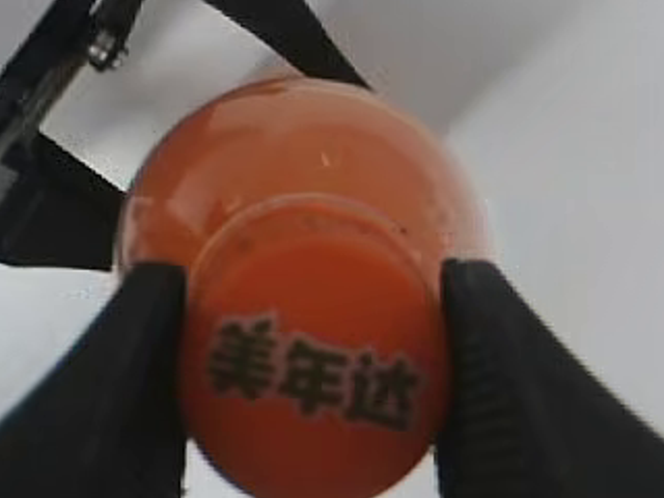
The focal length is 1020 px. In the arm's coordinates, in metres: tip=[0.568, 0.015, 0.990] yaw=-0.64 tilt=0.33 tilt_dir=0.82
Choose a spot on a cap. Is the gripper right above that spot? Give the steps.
Cap: at (312, 376)
Spot straight below the gripper: (316, 341)
Offset right in the image ≈ -0.002 m
Offset up in the image ≈ 0.002 m
Image right, in the arm's axes = (cos(yaw), sin(yaw)) = (cos(-0.64), sin(-0.64)) = (0.802, -0.597)
Image up, in the arm's axes = (-sin(yaw), cos(yaw)) = (0.597, 0.802)
Move = offset right × image right + offset up × image up = -0.002 × (0.802, -0.597) + 0.002 × (0.597, 0.802) = (0.000, 0.003) m
New position = tip + move = (0.568, 0.015) + (0.000, 0.003) = (0.568, 0.018) m
Distance to move = √(0.000² + 0.003²) = 0.003 m
Lined up (within 0.02 m)? 0.003 < 0.02, so yes
